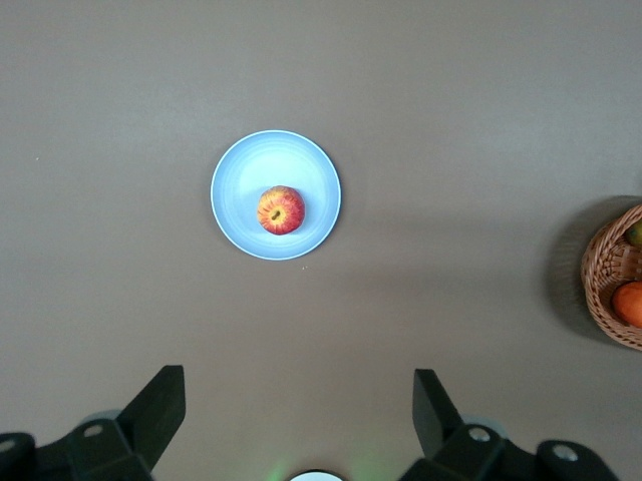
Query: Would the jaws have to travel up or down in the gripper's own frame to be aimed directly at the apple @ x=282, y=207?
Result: Up
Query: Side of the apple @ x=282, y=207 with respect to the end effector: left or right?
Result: Left
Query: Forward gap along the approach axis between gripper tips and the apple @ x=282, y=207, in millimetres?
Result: 405 millimetres
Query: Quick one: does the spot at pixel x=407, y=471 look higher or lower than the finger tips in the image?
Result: Lower
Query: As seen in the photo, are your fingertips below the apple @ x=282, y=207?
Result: Yes
